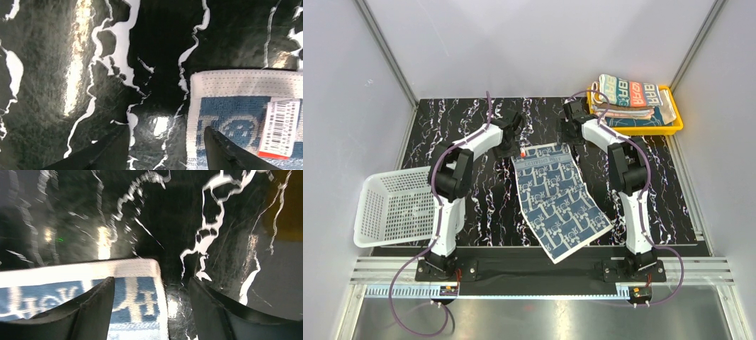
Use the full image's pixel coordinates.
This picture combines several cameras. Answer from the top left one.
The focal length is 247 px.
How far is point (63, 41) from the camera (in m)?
0.126
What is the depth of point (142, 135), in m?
0.154
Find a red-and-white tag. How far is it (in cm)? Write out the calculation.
Location: (279, 128)
Endpoints: (273, 158), (285, 98)
Size in pixels = √((285 - 273)² + (158 - 98)²) = 61 px
True size ≈ 3.6 cm
Distance = focal length × true size / size in pixels = 247 × 3.6 / 61 = 14.6 cm
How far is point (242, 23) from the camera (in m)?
0.125
